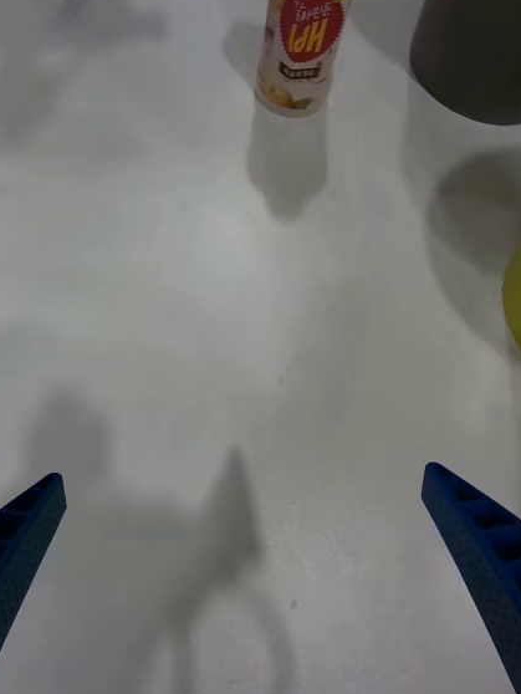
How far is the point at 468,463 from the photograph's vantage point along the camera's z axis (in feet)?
1.11

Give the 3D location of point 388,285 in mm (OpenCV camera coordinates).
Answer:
(97, -47, 376)

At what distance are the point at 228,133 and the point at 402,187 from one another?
0.15m

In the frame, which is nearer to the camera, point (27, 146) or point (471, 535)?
point (471, 535)

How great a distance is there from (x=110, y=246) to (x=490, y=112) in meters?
0.37

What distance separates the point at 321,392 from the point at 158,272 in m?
0.14

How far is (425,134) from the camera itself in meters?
0.45

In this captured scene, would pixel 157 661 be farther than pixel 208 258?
No

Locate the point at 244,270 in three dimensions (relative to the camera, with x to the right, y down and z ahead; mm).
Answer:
(-12, -56, 361)

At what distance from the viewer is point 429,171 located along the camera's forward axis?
0.43m

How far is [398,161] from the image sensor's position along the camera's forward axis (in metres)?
0.43

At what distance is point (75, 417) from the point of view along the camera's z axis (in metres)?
0.30

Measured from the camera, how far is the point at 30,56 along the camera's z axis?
0.41 m

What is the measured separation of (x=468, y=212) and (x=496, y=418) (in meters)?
0.18

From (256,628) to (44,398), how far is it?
18.8 cm

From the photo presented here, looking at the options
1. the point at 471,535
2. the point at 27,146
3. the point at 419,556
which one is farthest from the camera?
the point at 27,146

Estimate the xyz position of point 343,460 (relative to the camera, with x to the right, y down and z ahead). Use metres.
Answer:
(0.054, 0.074, 0.323)

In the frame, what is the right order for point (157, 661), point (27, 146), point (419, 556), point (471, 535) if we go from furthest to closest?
point (27, 146), point (419, 556), point (157, 661), point (471, 535)

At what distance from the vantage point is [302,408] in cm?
33.1

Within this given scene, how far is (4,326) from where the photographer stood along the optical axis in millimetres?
316

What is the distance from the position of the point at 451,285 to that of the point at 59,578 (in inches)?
13.37

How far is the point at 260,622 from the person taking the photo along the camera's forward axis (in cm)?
28.1

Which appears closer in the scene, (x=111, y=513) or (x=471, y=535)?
(x=471, y=535)
